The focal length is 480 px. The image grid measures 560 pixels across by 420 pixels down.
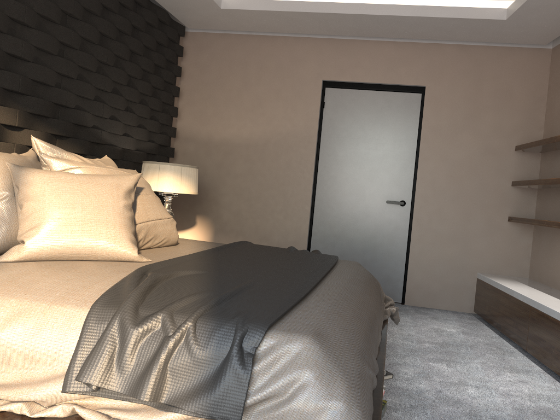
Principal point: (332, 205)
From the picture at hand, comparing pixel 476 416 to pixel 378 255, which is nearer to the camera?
pixel 476 416

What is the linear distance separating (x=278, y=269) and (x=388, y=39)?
10.6 feet

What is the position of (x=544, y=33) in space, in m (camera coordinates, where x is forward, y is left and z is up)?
(4.04, -1.78, 1.44)

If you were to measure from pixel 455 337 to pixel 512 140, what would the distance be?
1.94 meters

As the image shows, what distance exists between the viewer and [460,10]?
389 cm

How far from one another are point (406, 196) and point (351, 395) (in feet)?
11.3

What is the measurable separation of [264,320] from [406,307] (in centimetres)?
328

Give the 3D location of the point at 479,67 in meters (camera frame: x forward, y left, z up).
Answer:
(4.49, -1.37, 1.28)

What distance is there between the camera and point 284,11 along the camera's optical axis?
13.5 ft

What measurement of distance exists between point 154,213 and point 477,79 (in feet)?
10.8

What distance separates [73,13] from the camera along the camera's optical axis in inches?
124

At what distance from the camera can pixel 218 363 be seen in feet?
4.40

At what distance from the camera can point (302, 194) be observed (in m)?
4.74

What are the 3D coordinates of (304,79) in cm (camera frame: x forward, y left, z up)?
(473, 28, 124)

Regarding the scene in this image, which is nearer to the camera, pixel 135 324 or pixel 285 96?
pixel 135 324

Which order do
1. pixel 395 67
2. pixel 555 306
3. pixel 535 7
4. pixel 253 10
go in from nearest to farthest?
1. pixel 555 306
2. pixel 535 7
3. pixel 253 10
4. pixel 395 67

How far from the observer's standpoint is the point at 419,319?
4.08 meters

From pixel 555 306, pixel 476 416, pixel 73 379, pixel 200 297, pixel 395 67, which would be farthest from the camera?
pixel 395 67

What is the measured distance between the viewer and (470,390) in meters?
2.58

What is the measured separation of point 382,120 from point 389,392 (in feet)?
9.38

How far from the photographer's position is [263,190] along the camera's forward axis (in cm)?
480

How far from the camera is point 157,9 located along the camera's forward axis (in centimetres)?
423

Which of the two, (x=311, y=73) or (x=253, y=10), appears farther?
(x=311, y=73)
